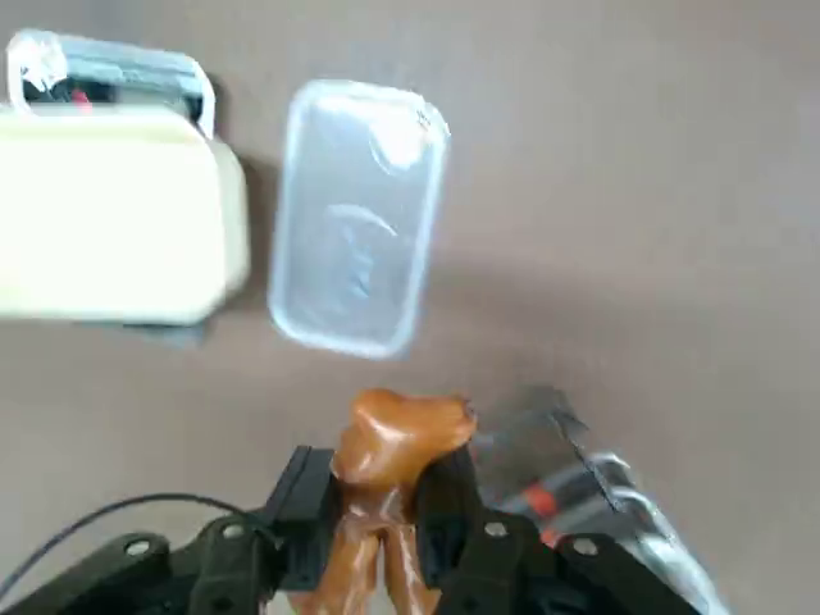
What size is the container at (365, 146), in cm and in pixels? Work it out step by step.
Real span ≈ 19.5 cm
Opposite edges: (332, 349), (376, 86)
Span in pixels = sqrt((376 - 332)^2 + (349 - 86)^2) = 267 px
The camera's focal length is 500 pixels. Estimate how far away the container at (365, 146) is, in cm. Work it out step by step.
Distance from the camera = focal length * real span / span in pixels = 500 * 19.5 / 267 = 36.5 cm
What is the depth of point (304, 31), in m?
0.337
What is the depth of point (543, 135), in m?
0.338
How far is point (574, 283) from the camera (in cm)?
36.1
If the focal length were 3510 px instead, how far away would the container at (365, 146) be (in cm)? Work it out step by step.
Distance from the camera = focal length * real span / span in pixels = 3510 * 19.5 / 267 = 256.3 cm
